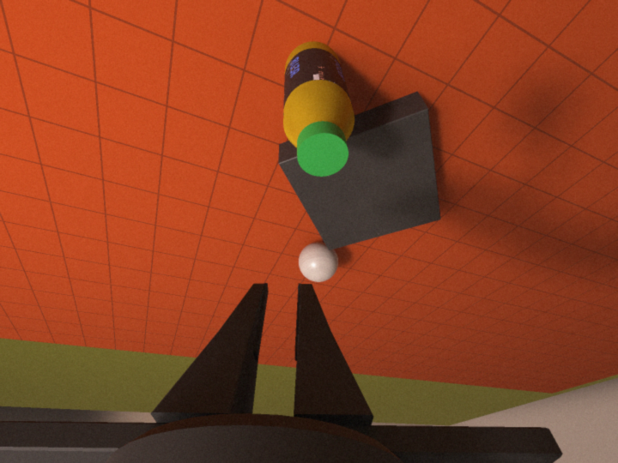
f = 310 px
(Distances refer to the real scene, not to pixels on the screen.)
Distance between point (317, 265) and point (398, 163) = 6.4 in
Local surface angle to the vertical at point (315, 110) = 24°
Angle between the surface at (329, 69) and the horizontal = 90°
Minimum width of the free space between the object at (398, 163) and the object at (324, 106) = 1.0 in
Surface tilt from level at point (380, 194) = 0°
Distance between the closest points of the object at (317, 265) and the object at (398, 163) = 0.3 in
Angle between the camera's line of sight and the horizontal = 42°
